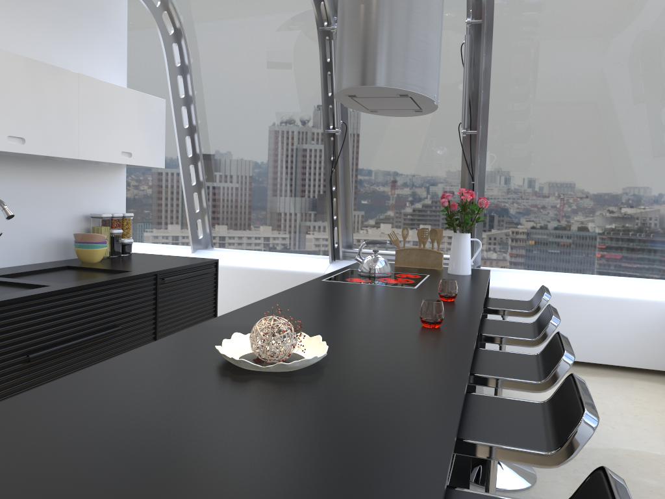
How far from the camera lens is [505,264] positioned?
216 inches

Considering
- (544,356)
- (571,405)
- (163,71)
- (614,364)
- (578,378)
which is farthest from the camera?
(163,71)

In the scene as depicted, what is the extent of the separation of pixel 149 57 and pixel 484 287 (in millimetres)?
4212

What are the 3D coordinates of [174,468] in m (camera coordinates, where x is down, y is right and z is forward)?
(0.39, -0.28, 1.03)

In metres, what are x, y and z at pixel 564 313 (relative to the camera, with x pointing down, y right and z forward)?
(0.54, 1.96, 4.88)

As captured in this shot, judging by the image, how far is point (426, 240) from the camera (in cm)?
427

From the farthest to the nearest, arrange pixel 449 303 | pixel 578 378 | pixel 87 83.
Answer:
pixel 87 83 → pixel 449 303 → pixel 578 378

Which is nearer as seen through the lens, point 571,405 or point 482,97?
point 571,405

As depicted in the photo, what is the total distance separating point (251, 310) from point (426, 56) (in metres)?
1.75

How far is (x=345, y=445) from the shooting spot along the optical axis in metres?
1.16

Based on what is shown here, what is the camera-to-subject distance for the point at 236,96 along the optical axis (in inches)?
223

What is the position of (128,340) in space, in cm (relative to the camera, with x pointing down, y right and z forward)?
(53, -118, 334)

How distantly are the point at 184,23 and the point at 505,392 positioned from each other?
14.3 ft

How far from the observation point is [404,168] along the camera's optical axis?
5432mm

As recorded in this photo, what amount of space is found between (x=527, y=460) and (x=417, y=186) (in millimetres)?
4184

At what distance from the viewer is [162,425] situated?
1.22 m

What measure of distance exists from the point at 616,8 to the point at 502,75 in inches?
37.7

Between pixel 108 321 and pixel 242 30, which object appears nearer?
pixel 108 321

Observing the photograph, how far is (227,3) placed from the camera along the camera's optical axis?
17.1 feet

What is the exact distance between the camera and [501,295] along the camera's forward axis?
502 centimetres

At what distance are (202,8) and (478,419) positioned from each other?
191 inches

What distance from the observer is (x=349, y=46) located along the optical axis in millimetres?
3083

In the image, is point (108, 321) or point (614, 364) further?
point (614, 364)
